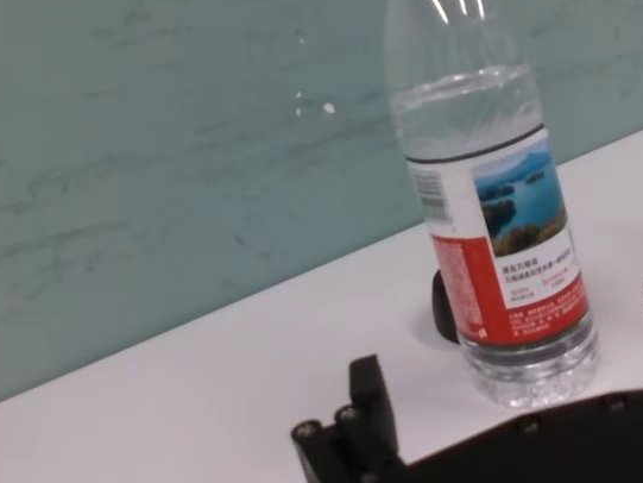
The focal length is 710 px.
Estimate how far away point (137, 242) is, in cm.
54.9
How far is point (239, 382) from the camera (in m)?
0.45
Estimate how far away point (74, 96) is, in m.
0.52
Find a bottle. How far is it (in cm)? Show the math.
Location: (462, 96)
Edges: (410, 172), (546, 138)
Span in pixels = √((546 − 410)² + (172 − 138)²) = 140 px
True span ≈ 5.9 cm
Depth = focal length × true span / span in pixels = 710 × 5.9 / 140 = 29.9 cm
